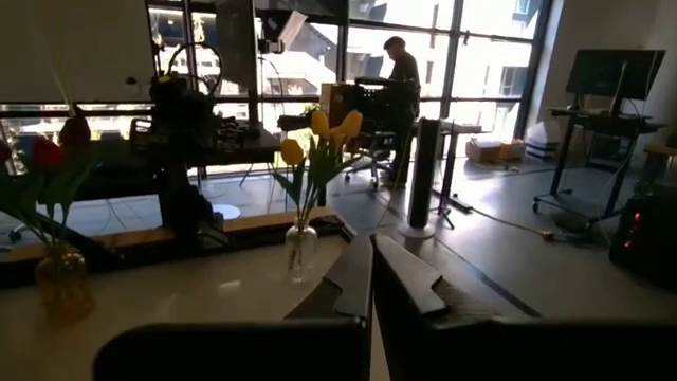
Compute the depth difference, the point at (x=431, y=135) minus the point at (x=204, y=314). Give it in feet. Round it.
6 ft

Compute the depth difference, the point at (x=596, y=114) minus the point at (x=280, y=260). Give it in feet. Round it.
6 ft

Compute the depth difference, the point at (x=138, y=36) minus the point at (x=311, y=225). Give it in feet. Round it.
6 ft

